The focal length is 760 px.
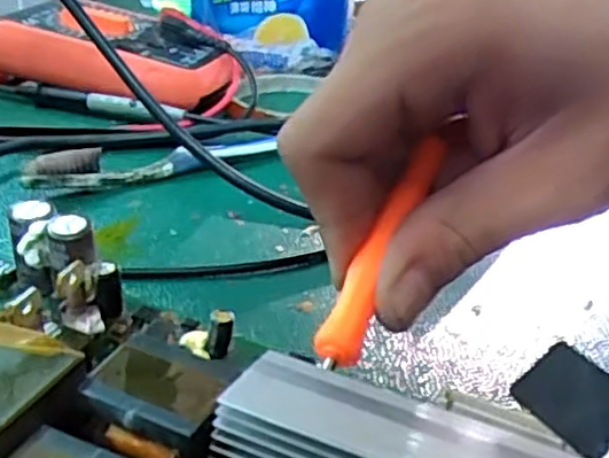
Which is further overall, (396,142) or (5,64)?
(5,64)

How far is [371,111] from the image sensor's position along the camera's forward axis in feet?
0.583

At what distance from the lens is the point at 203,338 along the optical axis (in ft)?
0.651

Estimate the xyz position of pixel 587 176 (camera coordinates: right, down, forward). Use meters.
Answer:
(0.066, -0.012, 0.182)

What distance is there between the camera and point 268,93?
1.536 ft

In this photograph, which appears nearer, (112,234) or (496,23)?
(496,23)

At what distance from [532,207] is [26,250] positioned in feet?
0.423

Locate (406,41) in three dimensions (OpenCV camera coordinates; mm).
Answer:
(22, -41, 170)

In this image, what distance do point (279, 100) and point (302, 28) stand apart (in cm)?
4.5

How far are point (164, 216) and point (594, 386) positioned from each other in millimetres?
193

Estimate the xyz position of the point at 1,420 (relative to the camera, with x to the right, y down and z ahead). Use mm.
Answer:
(-50, 32, 123)

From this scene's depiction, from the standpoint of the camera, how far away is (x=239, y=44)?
46.8cm

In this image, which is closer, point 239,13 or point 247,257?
point 247,257

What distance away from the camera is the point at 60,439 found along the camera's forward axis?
4.96 inches

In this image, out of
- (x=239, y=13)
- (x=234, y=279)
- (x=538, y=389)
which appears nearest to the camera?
(x=538, y=389)

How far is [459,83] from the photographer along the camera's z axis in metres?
0.175

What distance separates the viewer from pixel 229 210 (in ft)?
1.002

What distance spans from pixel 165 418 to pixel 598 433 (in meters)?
0.079

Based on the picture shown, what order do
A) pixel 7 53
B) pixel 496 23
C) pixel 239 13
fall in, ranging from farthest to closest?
pixel 239 13 > pixel 7 53 > pixel 496 23

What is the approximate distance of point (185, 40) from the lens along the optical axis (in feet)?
1.378

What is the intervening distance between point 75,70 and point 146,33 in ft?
0.154

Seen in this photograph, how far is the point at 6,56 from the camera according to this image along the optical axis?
420 millimetres

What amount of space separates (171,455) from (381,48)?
3.89 inches
